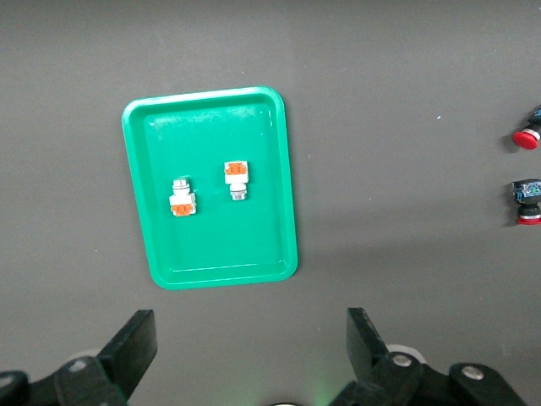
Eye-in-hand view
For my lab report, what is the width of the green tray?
Probably around 26.3 centimeters.

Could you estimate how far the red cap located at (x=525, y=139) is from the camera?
53.4 centimeters from the camera.

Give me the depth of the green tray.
59.8 centimeters from the camera.

